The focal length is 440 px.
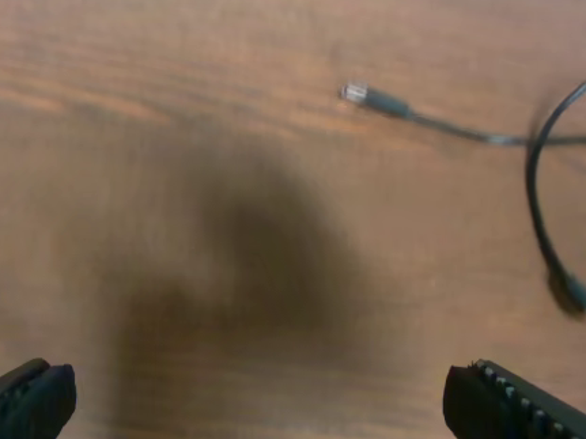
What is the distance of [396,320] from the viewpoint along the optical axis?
0.23 metres

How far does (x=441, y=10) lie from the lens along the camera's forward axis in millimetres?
338

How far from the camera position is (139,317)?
20.5cm

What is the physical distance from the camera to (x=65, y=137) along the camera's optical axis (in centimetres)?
23.9

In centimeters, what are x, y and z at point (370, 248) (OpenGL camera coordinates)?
(4.2, -1.6, -24.2)

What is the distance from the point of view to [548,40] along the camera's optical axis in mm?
344

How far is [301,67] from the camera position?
290 mm

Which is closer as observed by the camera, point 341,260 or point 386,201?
point 341,260

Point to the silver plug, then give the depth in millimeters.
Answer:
(358, 94), 286 millimeters

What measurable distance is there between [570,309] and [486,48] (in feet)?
0.62

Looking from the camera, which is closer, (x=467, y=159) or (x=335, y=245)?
(x=335, y=245)

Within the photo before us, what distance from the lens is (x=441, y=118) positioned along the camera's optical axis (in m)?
0.29

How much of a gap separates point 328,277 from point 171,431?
104 millimetres

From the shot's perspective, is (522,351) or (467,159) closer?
(522,351)

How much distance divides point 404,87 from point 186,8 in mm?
155

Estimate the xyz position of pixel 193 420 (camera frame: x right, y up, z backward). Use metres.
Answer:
(-0.044, -0.089, -0.190)

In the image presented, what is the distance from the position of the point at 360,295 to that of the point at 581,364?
0.12 metres

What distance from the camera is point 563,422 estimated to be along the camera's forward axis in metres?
0.07
